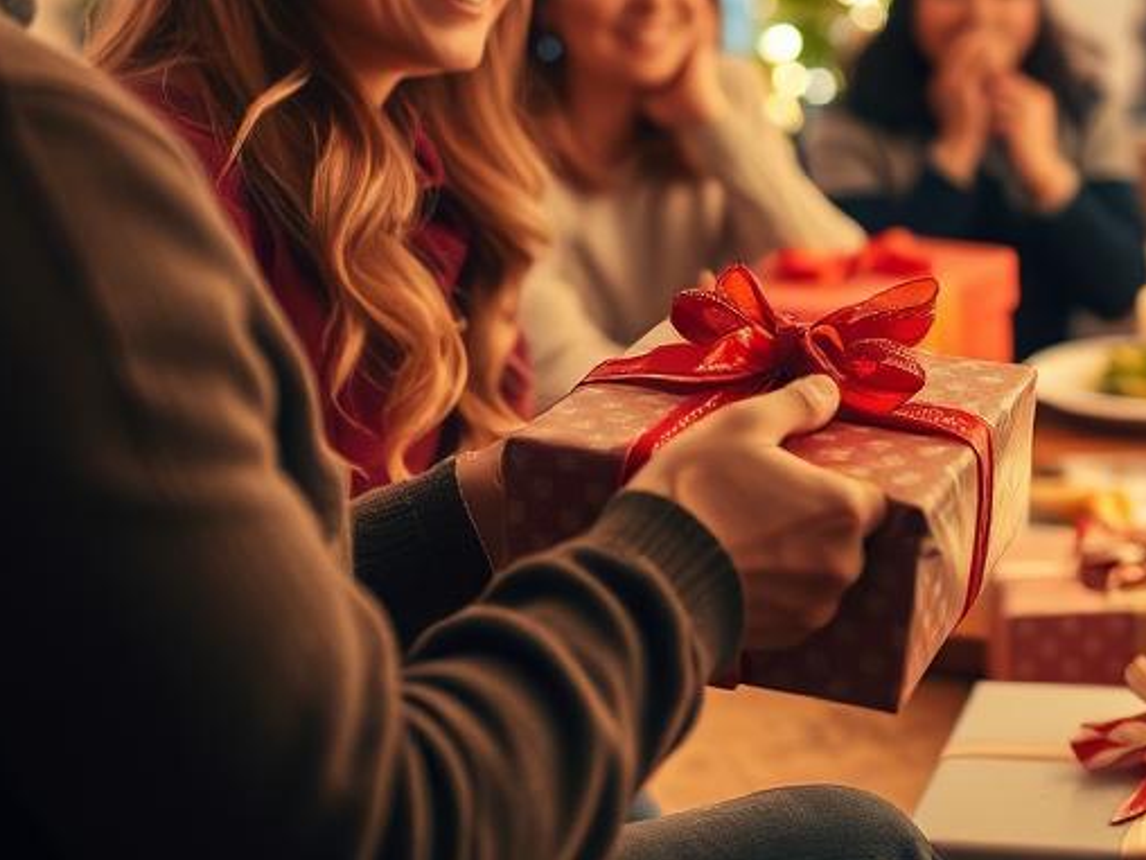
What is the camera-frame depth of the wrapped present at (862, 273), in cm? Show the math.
Edges: (758, 271), (1018, 306)
Actual span across the view ~ 28.4 cm
Span in the image = sqrt((1018 - 758)**2 + (306 - 271)**2) = 262 px
Focal length ~ 2320 px
Distance = focal length * actual span / span in the image = 2320 * 28.4 / 262 = 251.5 cm
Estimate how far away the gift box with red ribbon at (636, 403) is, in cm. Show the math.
Edges: (502, 479), (1029, 479)
Actual span across the view ~ 28.5 cm
Span in the image = 1029 - 502 = 527 px
Distance = focal length * actual span / span in the image = 2320 * 28.5 / 527 = 125.5 cm
